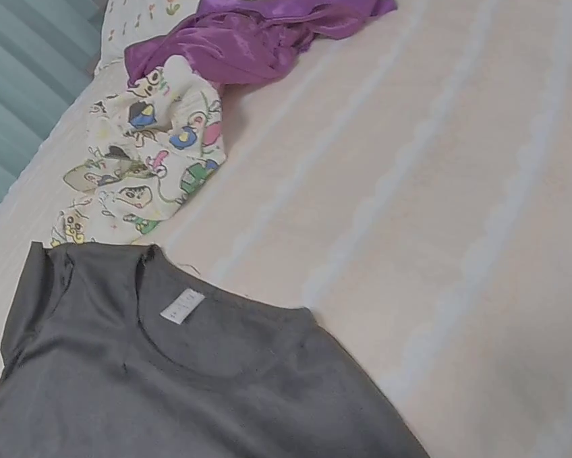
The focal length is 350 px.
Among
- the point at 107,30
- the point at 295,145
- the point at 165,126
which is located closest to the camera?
the point at 295,145

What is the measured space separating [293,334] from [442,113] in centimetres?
20.0

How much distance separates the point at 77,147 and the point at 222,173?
578 mm

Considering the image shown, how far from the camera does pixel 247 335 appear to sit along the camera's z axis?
0.713 feet

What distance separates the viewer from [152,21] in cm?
84.0

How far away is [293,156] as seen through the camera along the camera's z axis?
0.32 metres

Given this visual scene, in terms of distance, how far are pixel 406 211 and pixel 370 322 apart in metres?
0.08

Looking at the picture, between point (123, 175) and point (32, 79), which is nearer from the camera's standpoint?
point (123, 175)

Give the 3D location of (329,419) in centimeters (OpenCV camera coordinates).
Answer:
(2.7, 9.1, 16.3)

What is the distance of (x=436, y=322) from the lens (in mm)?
181

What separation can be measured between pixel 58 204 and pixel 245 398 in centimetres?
57.3

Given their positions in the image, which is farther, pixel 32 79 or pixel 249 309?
pixel 32 79

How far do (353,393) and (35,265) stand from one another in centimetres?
39.4

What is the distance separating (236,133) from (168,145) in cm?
7.5

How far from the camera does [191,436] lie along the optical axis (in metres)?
0.18

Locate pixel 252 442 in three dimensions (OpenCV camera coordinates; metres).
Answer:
(-0.012, 0.112, 0.167)

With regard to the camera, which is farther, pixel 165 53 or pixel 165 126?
pixel 165 53

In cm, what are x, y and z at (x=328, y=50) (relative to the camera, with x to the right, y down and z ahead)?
(5.8, -20.3, 41.4)

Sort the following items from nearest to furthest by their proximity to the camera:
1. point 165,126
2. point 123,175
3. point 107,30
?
point 165,126, point 123,175, point 107,30

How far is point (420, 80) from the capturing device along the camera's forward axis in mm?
310

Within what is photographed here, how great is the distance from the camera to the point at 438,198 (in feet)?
0.75

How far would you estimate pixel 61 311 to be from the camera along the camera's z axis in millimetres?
327

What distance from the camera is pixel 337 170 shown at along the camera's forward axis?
284 millimetres
